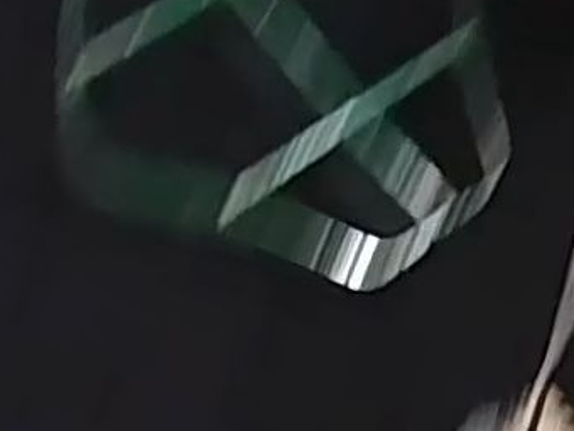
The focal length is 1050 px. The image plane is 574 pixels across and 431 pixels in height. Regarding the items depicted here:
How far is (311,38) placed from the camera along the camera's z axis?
479 millimetres

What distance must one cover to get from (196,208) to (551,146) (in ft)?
0.593

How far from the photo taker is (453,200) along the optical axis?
45.2 centimetres

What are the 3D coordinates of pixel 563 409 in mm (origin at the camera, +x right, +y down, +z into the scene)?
(126, 88, 479)

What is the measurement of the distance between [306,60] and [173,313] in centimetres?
12.9

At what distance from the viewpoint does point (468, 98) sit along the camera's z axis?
1.525 ft

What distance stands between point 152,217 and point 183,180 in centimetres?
2.1

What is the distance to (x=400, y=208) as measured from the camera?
17.90 inches

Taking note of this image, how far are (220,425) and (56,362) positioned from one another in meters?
0.075

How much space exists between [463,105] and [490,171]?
32 millimetres

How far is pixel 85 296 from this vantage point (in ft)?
1.519

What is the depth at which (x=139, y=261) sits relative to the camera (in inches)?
18.16

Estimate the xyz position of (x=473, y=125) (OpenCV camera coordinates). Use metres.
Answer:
(0.083, -0.040, 0.461)

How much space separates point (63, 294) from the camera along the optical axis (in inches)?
18.26

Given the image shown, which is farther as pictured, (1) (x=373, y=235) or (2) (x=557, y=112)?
(2) (x=557, y=112)

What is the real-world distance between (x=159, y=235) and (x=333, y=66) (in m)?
0.109

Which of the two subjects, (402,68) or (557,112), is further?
(557,112)

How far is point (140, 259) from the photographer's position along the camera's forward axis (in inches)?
18.13

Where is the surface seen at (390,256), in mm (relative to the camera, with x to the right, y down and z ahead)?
(44, 17, 450)

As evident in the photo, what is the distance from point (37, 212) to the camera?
46.4 cm
